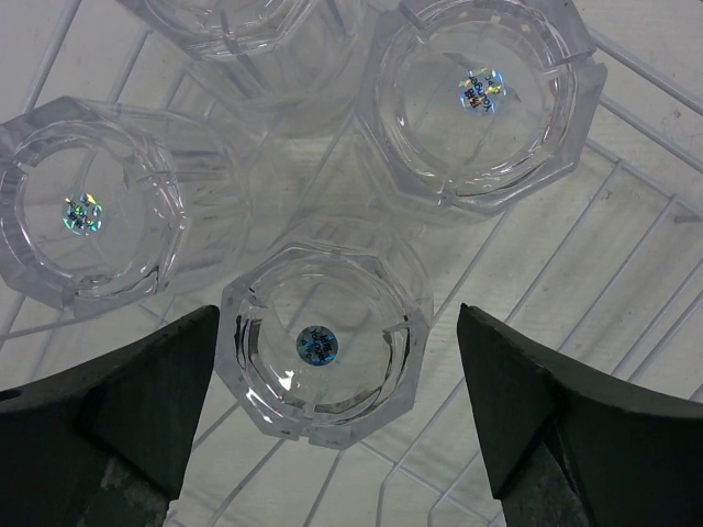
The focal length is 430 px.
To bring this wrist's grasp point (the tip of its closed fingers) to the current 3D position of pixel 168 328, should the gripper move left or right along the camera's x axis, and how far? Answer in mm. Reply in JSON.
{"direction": "left", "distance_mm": 45}

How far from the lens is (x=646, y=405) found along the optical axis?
6.7 cm

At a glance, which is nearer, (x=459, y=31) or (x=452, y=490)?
(x=459, y=31)

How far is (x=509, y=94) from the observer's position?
0.116 meters

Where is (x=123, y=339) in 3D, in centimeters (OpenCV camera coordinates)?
(-14.1, 4.4, 25.6)

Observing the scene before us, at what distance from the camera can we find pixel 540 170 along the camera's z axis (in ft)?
0.389

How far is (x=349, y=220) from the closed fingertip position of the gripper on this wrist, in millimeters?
98

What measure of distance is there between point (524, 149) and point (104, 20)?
228 millimetres

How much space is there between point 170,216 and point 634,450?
0.409ft

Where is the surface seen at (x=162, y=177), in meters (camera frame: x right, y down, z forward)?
(-0.058, -0.026, 0.125)

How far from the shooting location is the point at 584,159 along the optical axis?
0.219 meters

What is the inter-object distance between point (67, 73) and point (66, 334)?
150 millimetres

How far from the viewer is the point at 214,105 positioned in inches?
8.91

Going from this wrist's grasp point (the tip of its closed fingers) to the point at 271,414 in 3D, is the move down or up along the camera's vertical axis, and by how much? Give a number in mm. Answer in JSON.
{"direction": "down", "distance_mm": 22}

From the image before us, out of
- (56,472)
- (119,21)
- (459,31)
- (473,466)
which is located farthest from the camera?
(473,466)

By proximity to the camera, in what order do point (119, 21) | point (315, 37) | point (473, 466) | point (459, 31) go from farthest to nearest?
point (473, 466)
point (119, 21)
point (315, 37)
point (459, 31)

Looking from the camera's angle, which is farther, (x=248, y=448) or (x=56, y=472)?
(x=248, y=448)

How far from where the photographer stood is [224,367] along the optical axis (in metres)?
0.133

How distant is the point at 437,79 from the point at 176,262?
0.311 feet

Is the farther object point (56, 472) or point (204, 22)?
point (204, 22)

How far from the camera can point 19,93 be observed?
0.762ft

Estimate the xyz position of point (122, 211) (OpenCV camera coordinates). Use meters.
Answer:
(-0.071, -0.017, 0.128)

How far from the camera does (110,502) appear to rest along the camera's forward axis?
3.24 inches

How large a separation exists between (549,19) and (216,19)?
0.292ft

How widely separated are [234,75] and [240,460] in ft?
0.746

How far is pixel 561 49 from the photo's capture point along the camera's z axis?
0.367ft

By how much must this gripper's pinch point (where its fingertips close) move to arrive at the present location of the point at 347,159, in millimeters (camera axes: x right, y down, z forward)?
(2, -81, 79)
